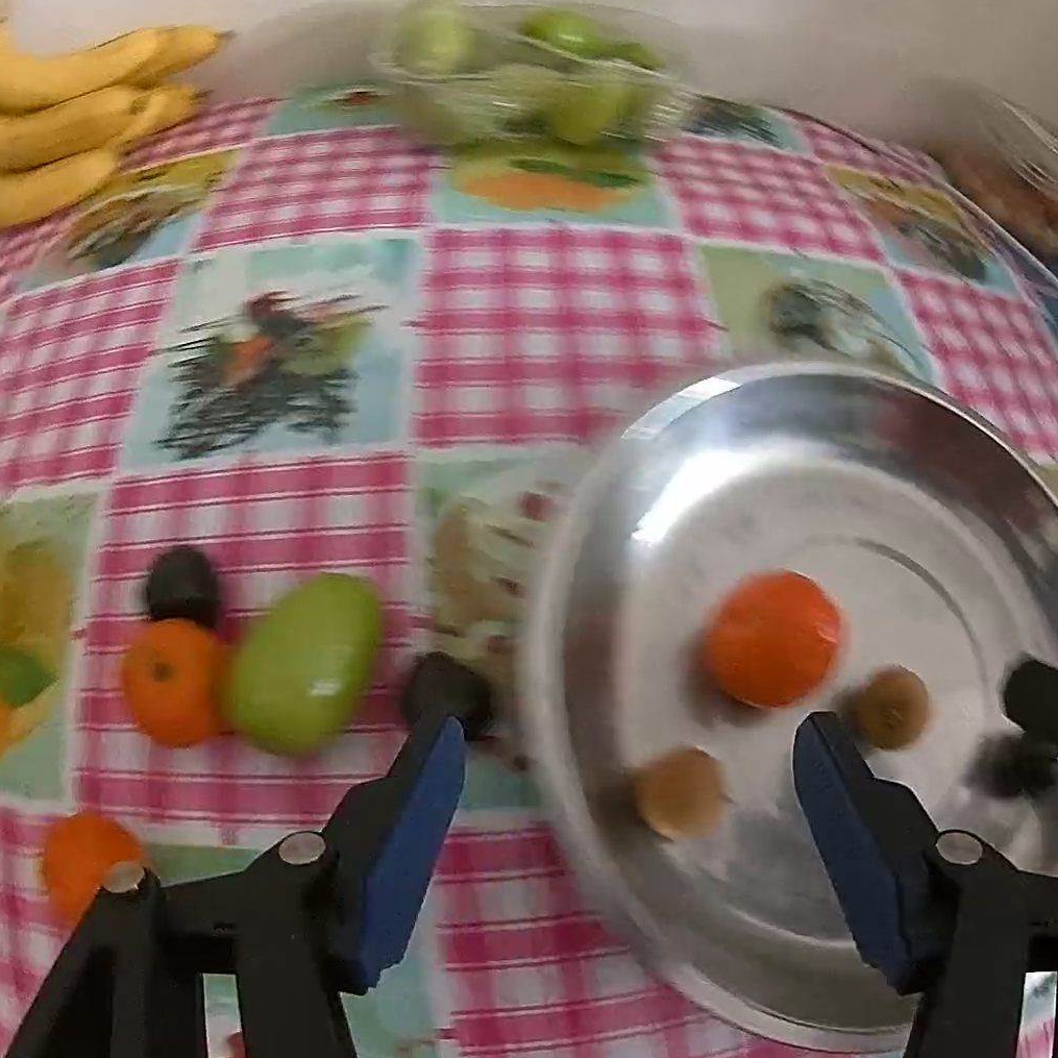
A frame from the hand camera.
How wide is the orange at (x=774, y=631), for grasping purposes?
40 millimetres
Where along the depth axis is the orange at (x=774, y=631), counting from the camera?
169 millimetres
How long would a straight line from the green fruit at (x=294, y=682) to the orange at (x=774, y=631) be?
126 millimetres
